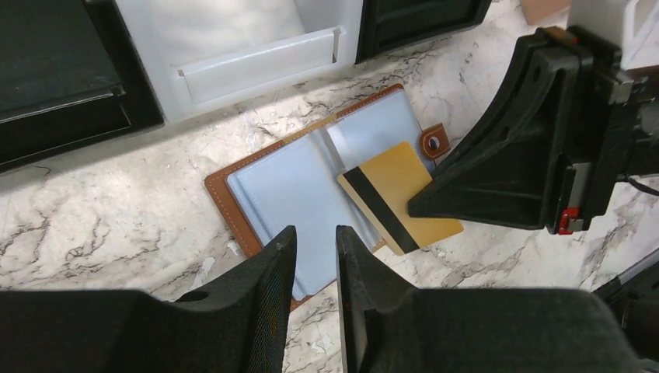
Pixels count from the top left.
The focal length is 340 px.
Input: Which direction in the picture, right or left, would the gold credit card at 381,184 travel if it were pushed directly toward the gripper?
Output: left
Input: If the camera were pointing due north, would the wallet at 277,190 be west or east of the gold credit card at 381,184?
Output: west
